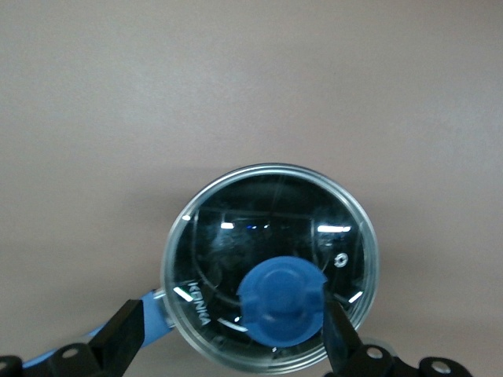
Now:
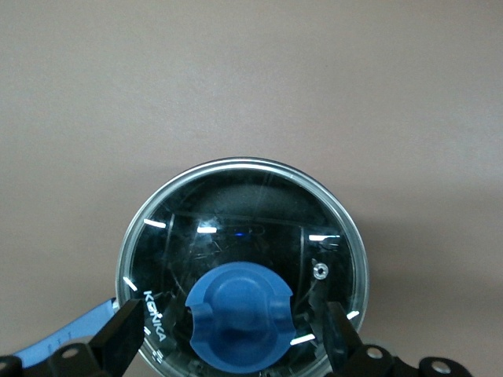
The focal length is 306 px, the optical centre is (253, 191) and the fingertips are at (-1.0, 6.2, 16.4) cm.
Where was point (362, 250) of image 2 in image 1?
[375, 240]
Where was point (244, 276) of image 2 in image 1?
[283, 268]
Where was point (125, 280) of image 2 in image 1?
[171, 273]
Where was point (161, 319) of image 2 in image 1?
[206, 306]
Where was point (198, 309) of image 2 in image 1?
[248, 297]
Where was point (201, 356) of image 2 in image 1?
[251, 334]
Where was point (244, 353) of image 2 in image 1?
[284, 330]
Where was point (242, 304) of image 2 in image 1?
[282, 291]
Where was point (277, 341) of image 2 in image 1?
[313, 319]
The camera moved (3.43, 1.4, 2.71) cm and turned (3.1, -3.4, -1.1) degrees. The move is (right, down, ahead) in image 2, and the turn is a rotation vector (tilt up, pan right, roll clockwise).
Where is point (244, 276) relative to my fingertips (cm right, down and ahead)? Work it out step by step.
Match in image 1: (283, 268)
Lens distortion: small
Without the rotation = (283, 268) rotated by (-3.1, 3.4, 1.1) degrees = (300, 287)
Shift in x = 300 - 244 = 56 px
Pixels from centre = 300 - 253 = 47 px
Depth = (focal length * move right - pixels from centre * move ahead) / shift = (306 * 3.43 - 47 * 2.71) / 56 = (1049.58 - 127.37) / 56 = 922.21 / 56 = 16.5 cm
Right of the camera = (x - centre x) * depth / focal length = (244 - 253) * 16.5 / 306 = -0.5 cm
Down from the camera = (y - centre y) * depth / focal length = (276 - 191) * 16.5 / 306 = 4.6 cm
Offset = (right, down, depth) - fingertips = (-0.5, 4.6, 16.5) - (-1.0, 6.2, 16.4) = (0.5, -1.6, 0.1) cm
Is that point where the fingertips would close? maybe
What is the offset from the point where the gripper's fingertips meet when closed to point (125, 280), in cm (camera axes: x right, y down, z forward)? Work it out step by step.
Match in image 1: (171, 273)
Lens distortion: small
Without the rotation = (171, 273) rotated by (-3.1, 3.4, 1.1) degrees = (187, 288)
Shift in x = 187 - 125 = 62 px
Pixels from centre = 187 - 253 = -66 px
Depth = (focal length * move right - pixels from centre * move ahead) / shift = (306 * 3.43 - (-66) * 2.71) / 62 = (1049.58 - (-178.86)) / 62 = 1228.44 / 62 = 19.8 cm
Right of the camera = (x - centre x) * depth / focal length = (125 - 253) * 19.8 / 306 = -8.3 cm
Down from the camera = (y - centre y) * depth / focal length = (280 - 191) * 19.8 / 306 = 5.8 cm
Offset = (right, down, depth) - fingertips = (-8.3, 5.8, 19.8) - (-1.0, 6.2, 16.4) = (-7.3, -0.4, 3.4) cm
Is that point where the fingertips would close? no
